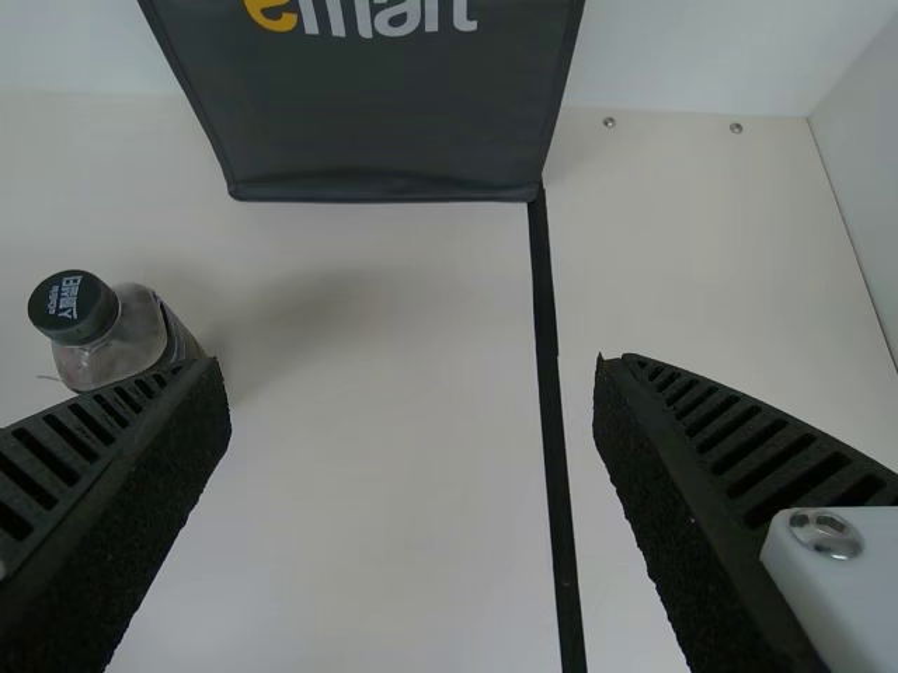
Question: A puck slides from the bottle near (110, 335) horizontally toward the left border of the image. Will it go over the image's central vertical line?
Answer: no

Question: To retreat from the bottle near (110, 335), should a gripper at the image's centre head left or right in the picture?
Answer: right

